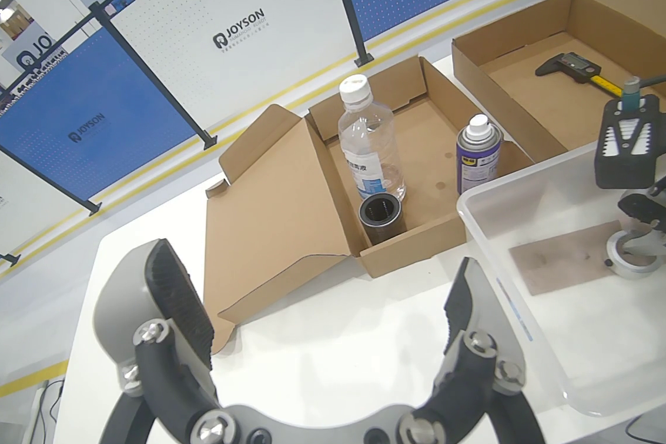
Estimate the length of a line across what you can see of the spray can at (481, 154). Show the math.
Physical size ≈ 4.3 cm
Edge pixels: (456, 154), (499, 154)
Size in the image = 499 - 456 = 43 px
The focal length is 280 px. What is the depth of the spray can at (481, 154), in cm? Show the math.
Distance = focal length · physical size / size in the image = 280 · 4.3 / 43 = 28.0 cm
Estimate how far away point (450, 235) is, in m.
0.320
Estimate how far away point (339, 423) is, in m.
0.301
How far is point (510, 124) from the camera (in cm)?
37.6
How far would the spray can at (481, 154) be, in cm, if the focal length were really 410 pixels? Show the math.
Distance = focal length · physical size / size in the image = 410 · 4.3 / 43 = 41.0 cm
